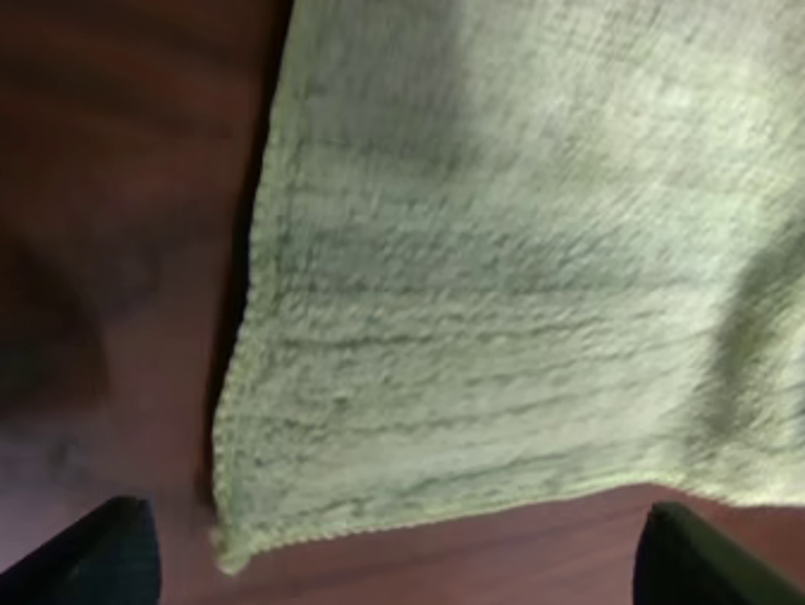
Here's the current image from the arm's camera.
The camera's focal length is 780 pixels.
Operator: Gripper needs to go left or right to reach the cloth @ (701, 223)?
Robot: Right
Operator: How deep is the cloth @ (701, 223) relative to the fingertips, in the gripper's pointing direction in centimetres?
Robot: Approx. 9.2 cm
